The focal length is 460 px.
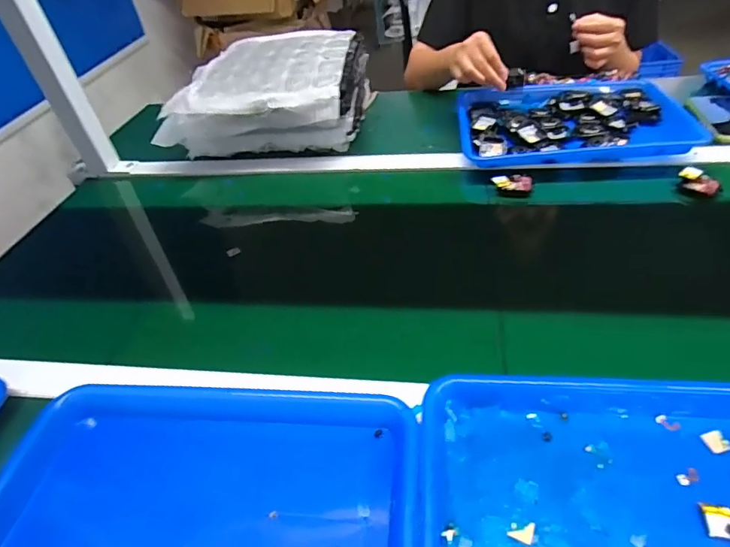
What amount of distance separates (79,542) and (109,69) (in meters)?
1.551

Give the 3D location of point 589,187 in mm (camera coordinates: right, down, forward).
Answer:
(312, -120, 640)

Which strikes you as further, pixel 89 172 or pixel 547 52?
pixel 547 52

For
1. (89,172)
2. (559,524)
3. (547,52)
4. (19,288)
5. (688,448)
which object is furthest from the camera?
(547,52)

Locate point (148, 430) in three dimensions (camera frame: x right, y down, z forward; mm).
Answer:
(-213, 155, 451)

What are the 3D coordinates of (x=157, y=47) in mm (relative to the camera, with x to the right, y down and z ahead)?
(-816, -888, 1806)

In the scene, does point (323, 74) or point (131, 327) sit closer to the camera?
point (323, 74)

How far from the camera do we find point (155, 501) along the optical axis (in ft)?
1.470

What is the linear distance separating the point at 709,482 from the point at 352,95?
2.128 feet

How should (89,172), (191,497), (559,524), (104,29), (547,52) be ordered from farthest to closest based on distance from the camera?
(104,29) → (547,52) → (89,172) → (191,497) → (559,524)

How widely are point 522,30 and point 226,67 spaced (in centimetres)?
57.4

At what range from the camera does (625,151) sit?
25.42 inches

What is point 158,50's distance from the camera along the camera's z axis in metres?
1.808

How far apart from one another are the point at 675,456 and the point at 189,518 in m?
0.442

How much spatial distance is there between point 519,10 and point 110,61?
1327mm

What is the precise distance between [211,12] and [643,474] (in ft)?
6.377

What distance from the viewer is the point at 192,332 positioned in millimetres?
1058

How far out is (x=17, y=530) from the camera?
0.359 m

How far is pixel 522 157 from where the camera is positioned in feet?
2.171

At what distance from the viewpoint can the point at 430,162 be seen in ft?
2.337

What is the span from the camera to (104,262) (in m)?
0.843

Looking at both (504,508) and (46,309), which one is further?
(46,309)

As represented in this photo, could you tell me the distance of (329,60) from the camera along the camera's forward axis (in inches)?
29.50
